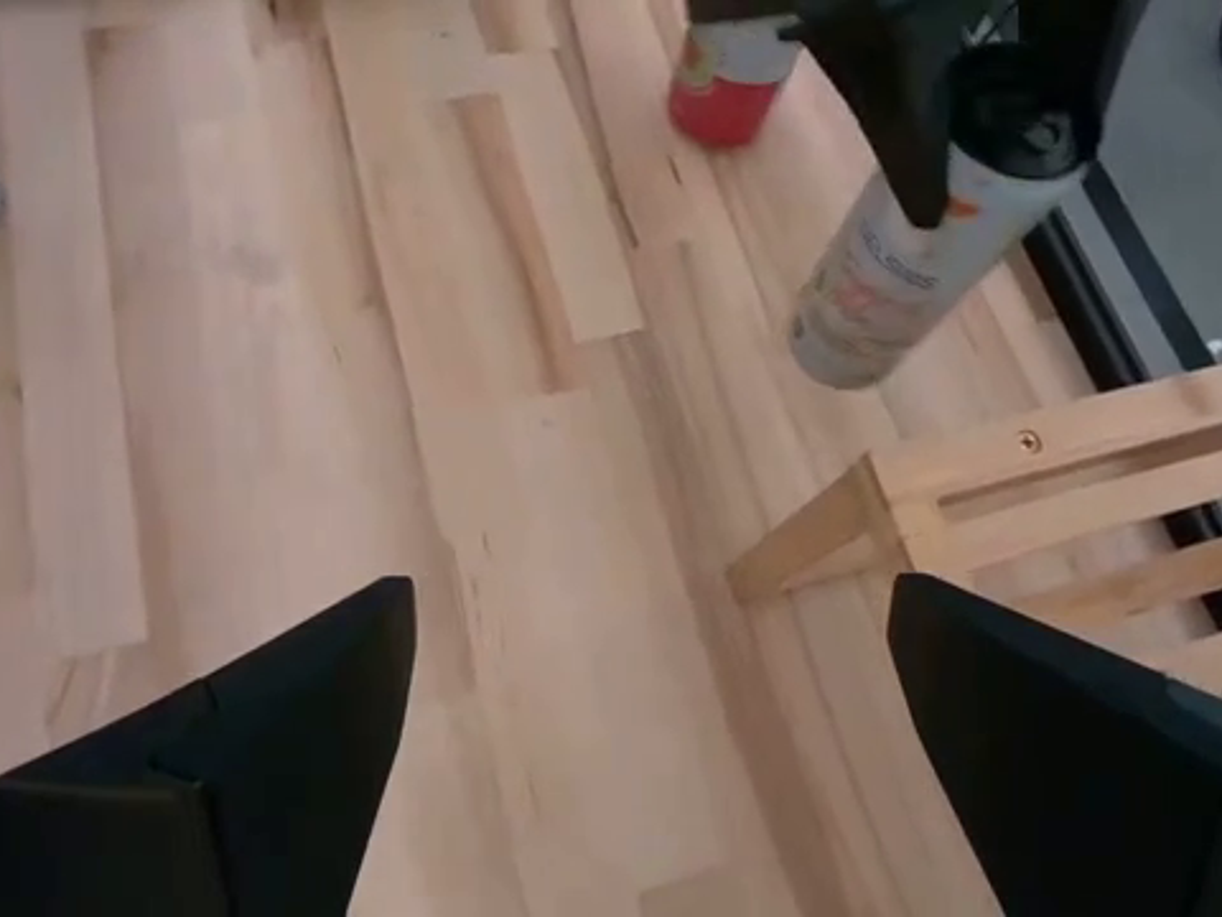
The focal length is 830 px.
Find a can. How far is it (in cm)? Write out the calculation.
Position in the image: (734, 67)
Edges: (673, 81), (782, 81)
Size in the image = 782 - 673 = 109 px
Real size: about 6.3 cm
Distance = focal length * real size / size in the image = 830 * 6.3 / 109 = 48.0 cm
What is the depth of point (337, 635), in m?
0.084
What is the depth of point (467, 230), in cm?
46.4
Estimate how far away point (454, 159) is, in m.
0.480
